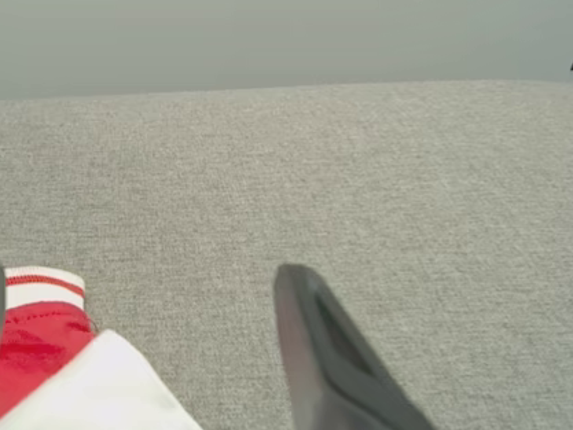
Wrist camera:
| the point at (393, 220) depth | 11.4 inches. |
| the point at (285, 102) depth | 15.4 inches. |
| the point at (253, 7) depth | 22.6 inches. |
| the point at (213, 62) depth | 23.4 inches. |
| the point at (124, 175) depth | 11.5 inches. |
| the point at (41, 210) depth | 10.3 inches. |
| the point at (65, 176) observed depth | 11.3 inches. |
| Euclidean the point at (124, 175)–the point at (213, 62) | 12.8 inches. |
